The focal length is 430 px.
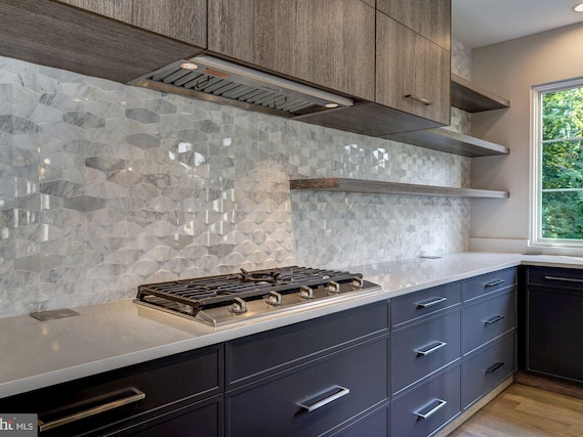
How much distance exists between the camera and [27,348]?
1041 millimetres

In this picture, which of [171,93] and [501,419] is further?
[501,419]

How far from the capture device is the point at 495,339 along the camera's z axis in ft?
8.89

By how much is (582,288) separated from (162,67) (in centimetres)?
282

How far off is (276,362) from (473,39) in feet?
10.9

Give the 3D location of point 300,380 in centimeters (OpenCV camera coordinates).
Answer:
(3, 53, 143)

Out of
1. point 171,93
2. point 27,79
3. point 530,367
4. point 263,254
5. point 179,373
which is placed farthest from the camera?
point 530,367

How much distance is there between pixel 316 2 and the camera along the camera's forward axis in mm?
1682

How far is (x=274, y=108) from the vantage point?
6.84ft

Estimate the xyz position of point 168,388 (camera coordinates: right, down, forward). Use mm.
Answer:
(-307, 425, 1085)

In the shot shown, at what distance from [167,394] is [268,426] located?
1.28 ft

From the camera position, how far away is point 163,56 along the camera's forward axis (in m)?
1.36

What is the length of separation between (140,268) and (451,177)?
107 inches

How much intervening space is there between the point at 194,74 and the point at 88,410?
1123 millimetres

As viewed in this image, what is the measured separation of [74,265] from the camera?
4.87 feet

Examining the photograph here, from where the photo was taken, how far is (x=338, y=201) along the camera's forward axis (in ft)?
8.21

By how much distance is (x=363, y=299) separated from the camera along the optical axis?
5.40ft

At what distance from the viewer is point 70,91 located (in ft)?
4.85

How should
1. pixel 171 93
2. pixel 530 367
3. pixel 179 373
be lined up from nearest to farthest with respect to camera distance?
pixel 179 373 < pixel 171 93 < pixel 530 367

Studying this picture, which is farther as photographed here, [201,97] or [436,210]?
[436,210]

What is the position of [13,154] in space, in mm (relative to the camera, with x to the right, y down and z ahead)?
(-868, -202, 1360)

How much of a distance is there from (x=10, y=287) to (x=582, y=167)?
372 cm

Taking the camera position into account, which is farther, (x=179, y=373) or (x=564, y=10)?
(x=564, y=10)
